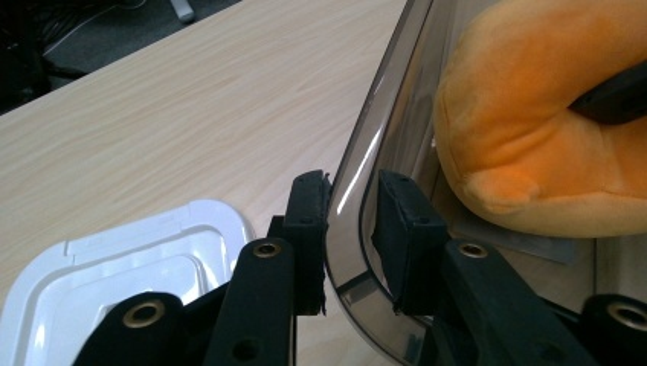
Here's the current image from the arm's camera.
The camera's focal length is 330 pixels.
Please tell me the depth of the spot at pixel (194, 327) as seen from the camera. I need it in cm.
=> 6.5cm.
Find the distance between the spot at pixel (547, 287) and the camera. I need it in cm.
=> 19.3cm.
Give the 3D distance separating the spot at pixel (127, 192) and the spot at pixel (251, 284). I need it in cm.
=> 25.0cm.
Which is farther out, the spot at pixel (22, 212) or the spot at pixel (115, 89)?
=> The spot at pixel (115, 89).
